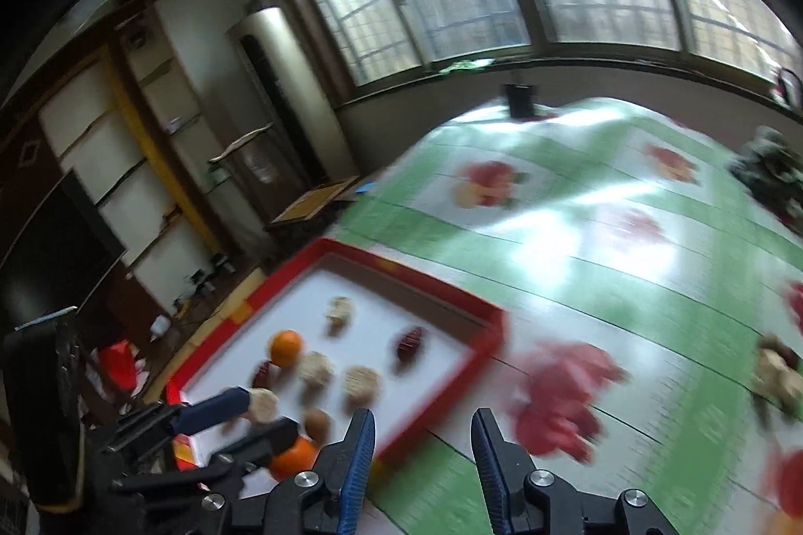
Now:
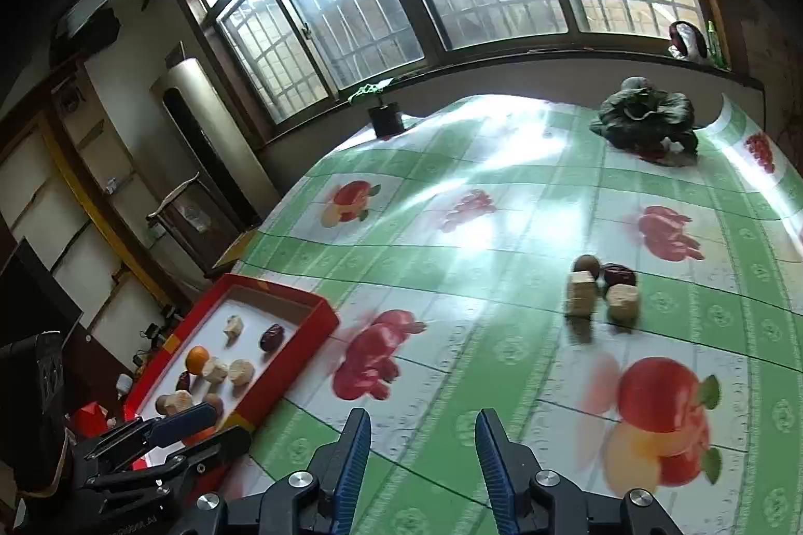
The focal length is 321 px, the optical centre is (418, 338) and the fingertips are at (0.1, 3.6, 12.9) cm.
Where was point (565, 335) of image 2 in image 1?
[751, 414]
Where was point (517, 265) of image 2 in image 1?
[705, 320]
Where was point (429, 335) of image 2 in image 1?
[632, 388]
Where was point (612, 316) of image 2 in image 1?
[783, 401]
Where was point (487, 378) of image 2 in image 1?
[693, 452]
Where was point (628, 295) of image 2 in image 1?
[797, 384]
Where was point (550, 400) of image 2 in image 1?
[736, 481]
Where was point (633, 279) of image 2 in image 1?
[796, 365]
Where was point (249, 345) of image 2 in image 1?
[370, 344]
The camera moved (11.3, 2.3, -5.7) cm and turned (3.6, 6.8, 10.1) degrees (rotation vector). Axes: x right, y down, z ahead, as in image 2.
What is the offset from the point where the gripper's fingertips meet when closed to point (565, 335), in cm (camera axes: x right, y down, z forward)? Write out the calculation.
Match in image 1: (751, 414)
Lens distortion: too large to triangulate
Depth by eye ≈ 19.9 cm
Right of the camera ≈ 9.9 cm
Down from the camera ≈ -0.2 cm
From the fingertips = (right, down, depth) - fingertips = (9.9, -0.2, 19.9) - (0.1, 3.6, 12.9) = (9.8, -3.8, 7.0) cm
Between the fingers? no
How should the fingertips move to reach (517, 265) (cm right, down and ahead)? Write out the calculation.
Match in image 1: (705, 320)
Lens distortion: too large to triangulate
Depth by eye ≈ 25.6 cm
Right of the camera ≈ 8.4 cm
Down from the camera ≈ -6.2 cm
From the fingertips = (right, down, depth) - fingertips = (8.4, -6.2, 25.6) - (0.1, 3.6, 12.9) = (8.3, -9.8, 12.7) cm
Between the fingers? no
